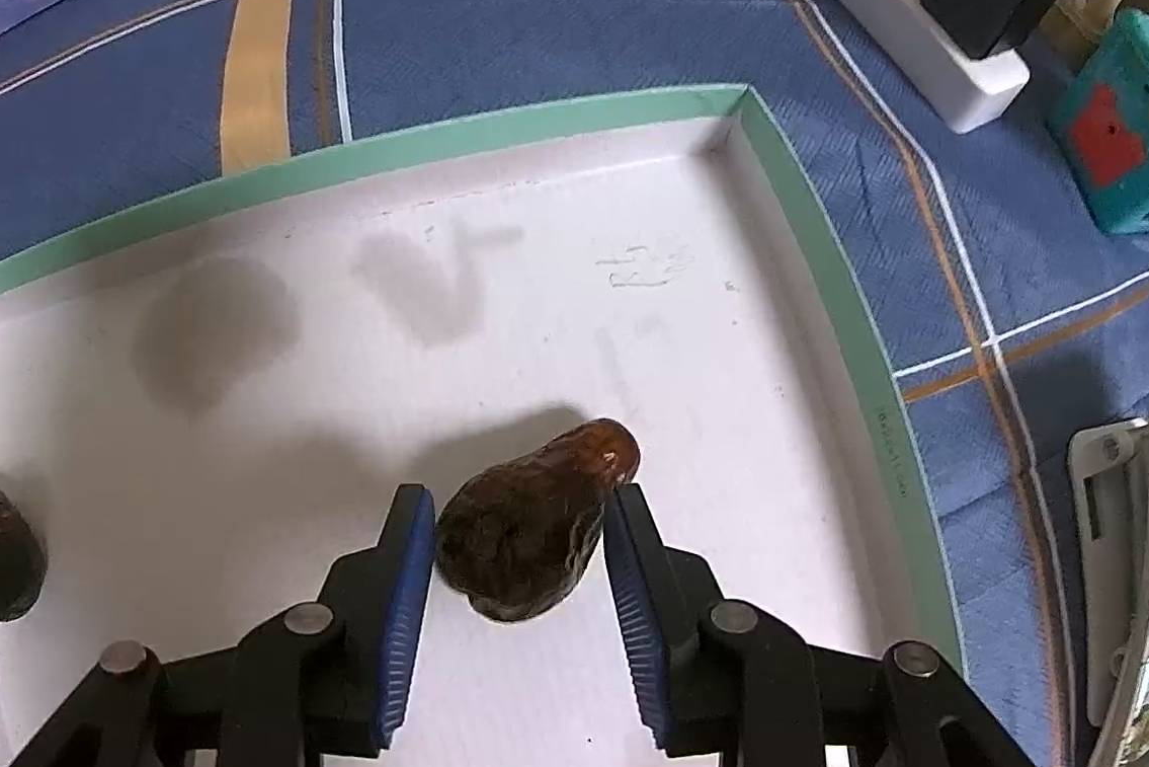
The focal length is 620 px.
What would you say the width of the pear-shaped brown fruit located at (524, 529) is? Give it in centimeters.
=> 3.0 cm
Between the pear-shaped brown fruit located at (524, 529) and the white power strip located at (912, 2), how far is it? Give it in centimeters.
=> 25.3 cm
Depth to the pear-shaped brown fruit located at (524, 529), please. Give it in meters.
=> 0.124 m
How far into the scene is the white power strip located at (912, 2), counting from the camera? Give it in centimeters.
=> 19.1 cm
